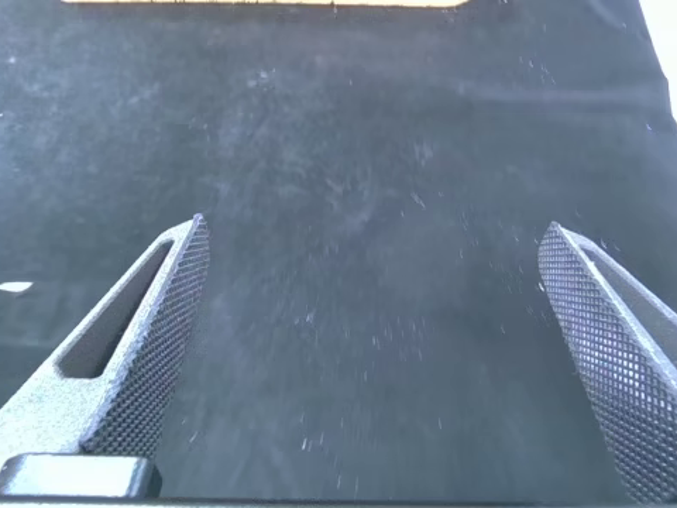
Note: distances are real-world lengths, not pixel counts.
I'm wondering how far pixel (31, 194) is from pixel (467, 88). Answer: around 0.348 metres
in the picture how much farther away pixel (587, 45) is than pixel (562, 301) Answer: around 0.263 metres
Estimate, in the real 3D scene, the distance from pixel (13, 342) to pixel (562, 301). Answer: around 0.332 metres
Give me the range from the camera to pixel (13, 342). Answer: around 0.301 metres
